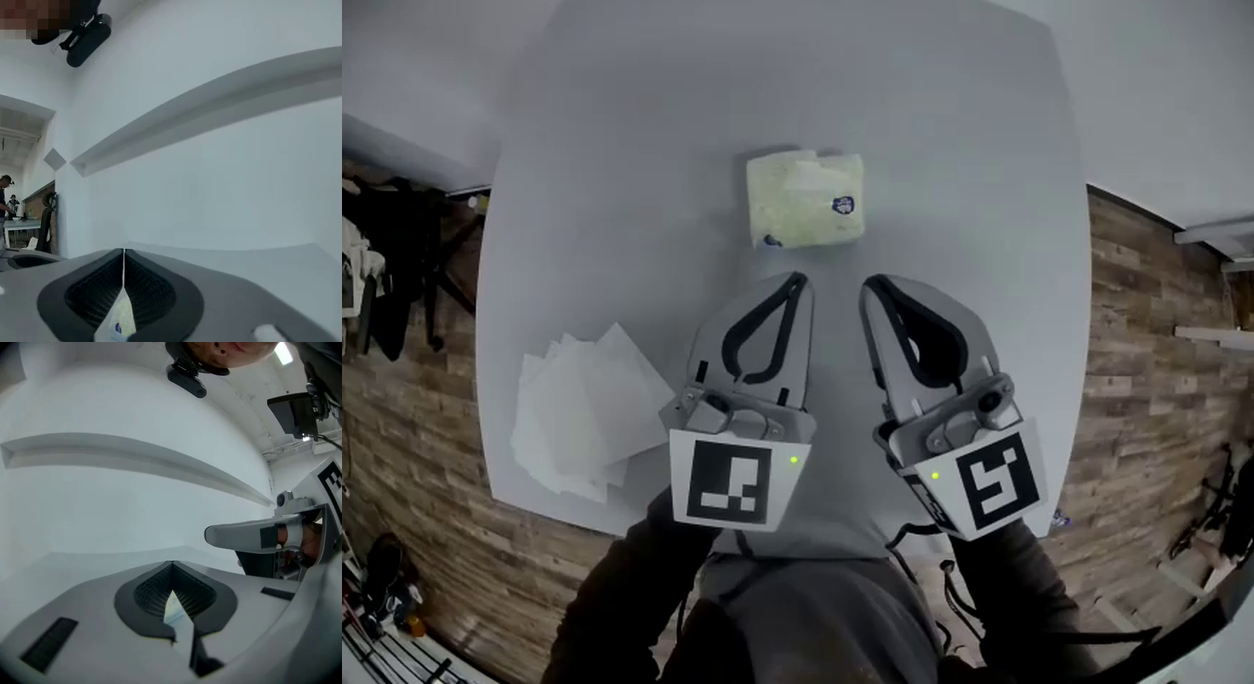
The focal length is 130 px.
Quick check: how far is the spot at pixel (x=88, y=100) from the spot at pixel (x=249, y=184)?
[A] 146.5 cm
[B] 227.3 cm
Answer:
[A]
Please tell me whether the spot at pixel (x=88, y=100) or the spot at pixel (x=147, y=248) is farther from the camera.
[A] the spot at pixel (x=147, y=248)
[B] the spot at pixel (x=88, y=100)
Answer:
[B]
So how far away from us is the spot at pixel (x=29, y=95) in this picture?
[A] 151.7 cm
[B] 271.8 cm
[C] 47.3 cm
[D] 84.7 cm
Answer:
[D]
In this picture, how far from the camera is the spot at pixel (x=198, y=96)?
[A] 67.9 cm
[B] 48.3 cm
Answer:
[A]
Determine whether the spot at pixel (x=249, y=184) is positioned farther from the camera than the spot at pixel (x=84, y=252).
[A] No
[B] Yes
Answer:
[A]
